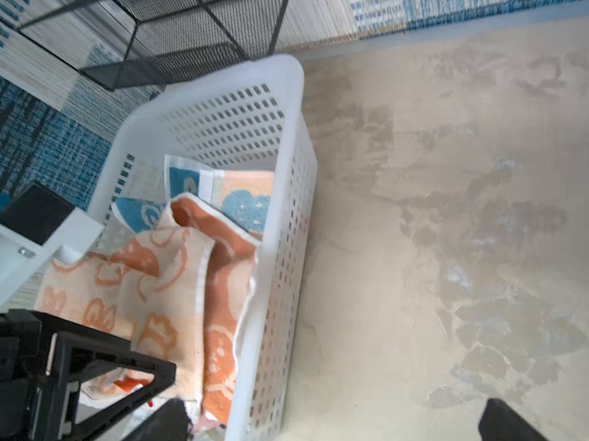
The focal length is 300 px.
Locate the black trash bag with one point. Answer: Not visible.
